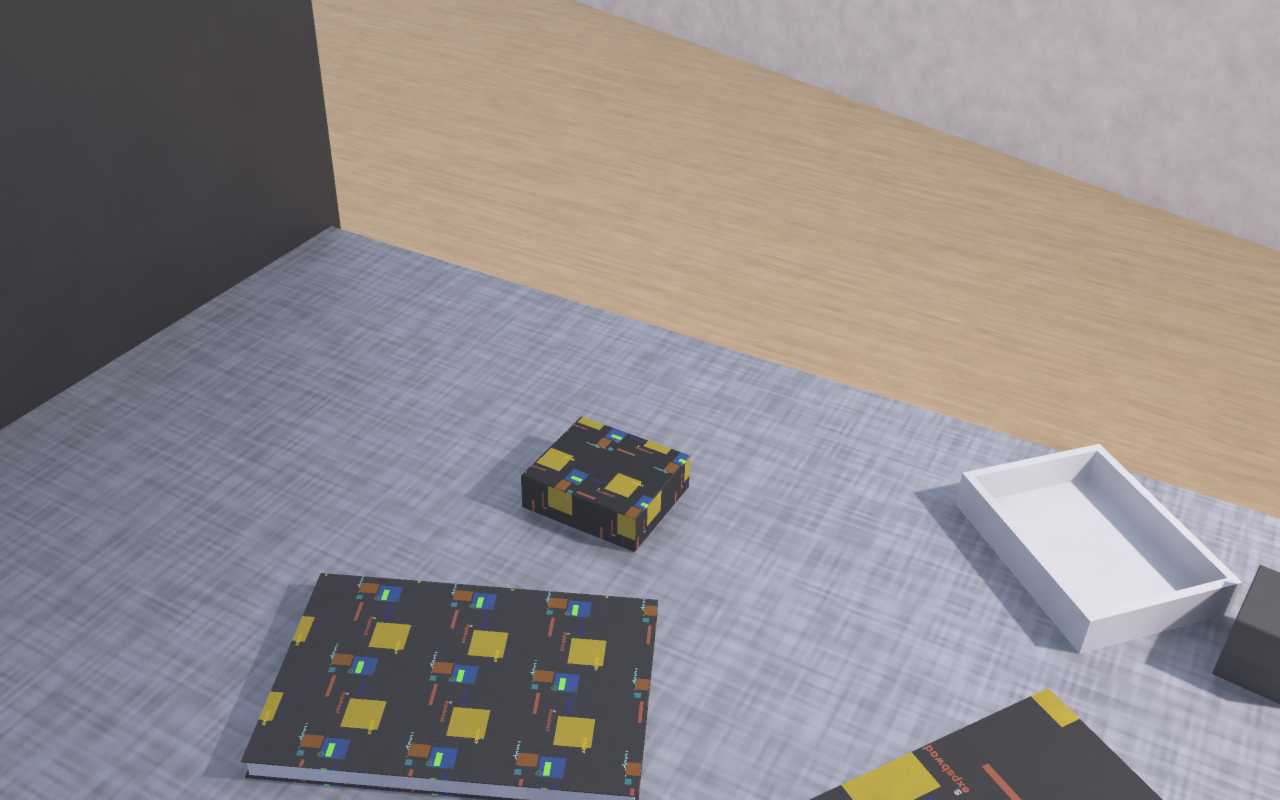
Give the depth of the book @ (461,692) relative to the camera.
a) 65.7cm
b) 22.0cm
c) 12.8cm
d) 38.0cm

a

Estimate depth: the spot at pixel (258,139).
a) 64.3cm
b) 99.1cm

b

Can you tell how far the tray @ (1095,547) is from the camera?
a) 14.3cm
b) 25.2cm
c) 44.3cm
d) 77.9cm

d

